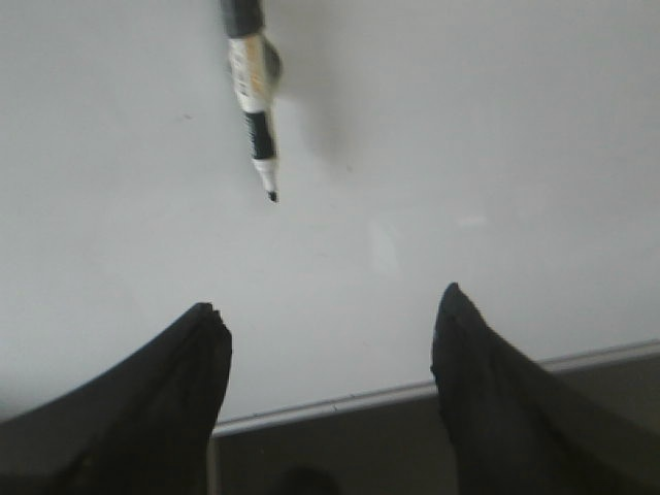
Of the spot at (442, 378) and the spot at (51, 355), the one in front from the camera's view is the spot at (442, 378).
